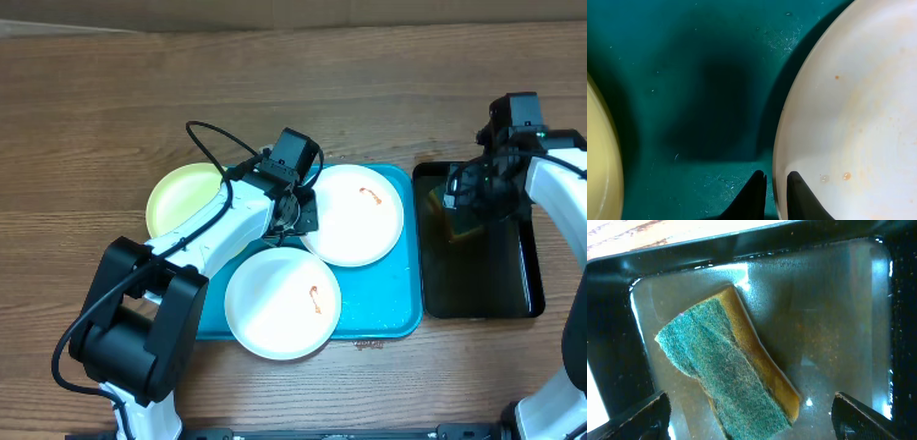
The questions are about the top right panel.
What's the sideways correction so the jaws line up with the back white plate at (x=886, y=110)?
right: 6.5 centimetres
Seen from my wrist camera, is the back white plate at (x=886, y=110) above or below my line, and how far?
up: 2.2 centimetres
Distance of the back white plate at (x=886, y=110) from the lens?
about 11.5 centimetres
